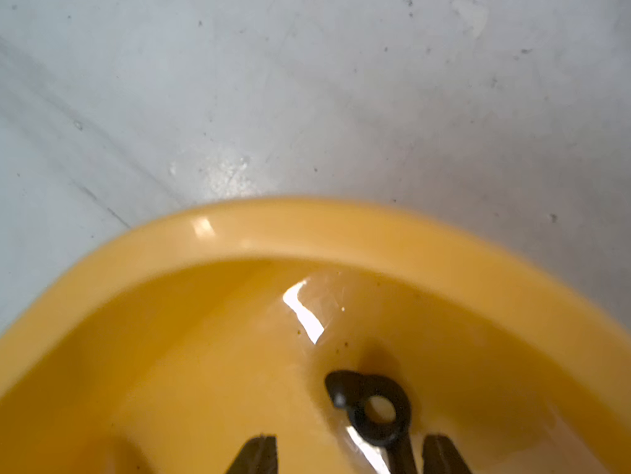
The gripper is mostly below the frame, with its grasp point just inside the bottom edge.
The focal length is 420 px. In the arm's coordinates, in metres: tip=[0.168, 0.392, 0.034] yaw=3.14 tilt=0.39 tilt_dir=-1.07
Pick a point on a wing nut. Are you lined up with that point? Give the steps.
Wing nut: at (375, 418)
Spot straight below the gripper: (364, 429)
Error right in the image ≈ 0.002 m
Error up in the image ≈ 0.001 m
Image right, in the arm's axes = (cos(yaw), sin(yaw)) = (cos(3.14), sin(3.14)) = (-1.000, 0.002)
Image up, in the arm's axes = (-sin(yaw), cos(yaw)) = (-0.002, -1.000)
Move = error right × image right + error up × image up = 0.002 × (-1.000, 0.002) + 0.001 × (-0.002, -1.000) = (-0.002, -0.001) m
New position = tip + move = (0.168, 0.392) + (-0.002, -0.001) = (0.166, 0.391) m
Length of the move = √((-0.002)² + (-0.001)²) = 0.002 m
Lined up (within 0.02 m)? 0.002 < 0.02, so yes
